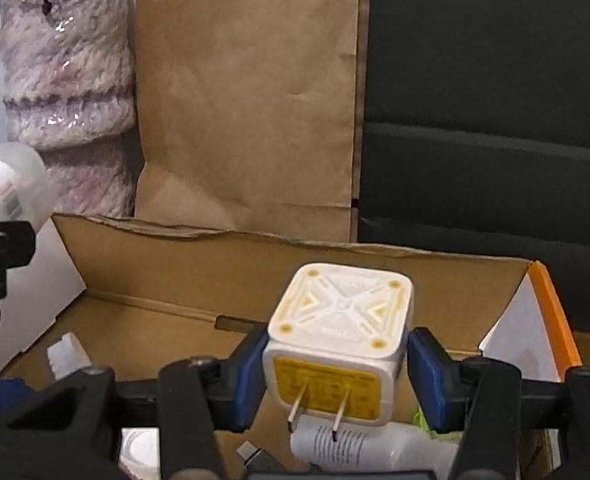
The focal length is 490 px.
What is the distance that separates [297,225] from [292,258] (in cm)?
9.2

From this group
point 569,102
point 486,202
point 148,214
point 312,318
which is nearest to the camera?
point 312,318

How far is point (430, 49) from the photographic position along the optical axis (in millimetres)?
265

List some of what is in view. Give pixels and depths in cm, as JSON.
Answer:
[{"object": "open cardboard box", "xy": [287, 255], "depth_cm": 28.5}]

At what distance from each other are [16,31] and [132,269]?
0.738 feet

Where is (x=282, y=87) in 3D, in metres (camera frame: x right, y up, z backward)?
(-0.011, 0.111, -0.345)

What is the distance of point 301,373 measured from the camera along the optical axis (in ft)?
0.41

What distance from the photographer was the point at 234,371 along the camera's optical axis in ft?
0.34

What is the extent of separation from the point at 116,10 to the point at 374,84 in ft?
0.80

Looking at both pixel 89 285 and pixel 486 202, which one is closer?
pixel 486 202

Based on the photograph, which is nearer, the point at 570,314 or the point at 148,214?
the point at 570,314

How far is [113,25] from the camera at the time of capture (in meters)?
0.37

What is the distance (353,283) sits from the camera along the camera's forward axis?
0.14 m

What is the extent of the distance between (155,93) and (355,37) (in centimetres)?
18.1

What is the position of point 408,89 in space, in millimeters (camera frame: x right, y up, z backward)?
(68, 91, -278)

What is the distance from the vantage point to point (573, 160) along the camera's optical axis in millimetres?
260

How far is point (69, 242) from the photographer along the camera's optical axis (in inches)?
12.96

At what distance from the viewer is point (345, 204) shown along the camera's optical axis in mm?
363
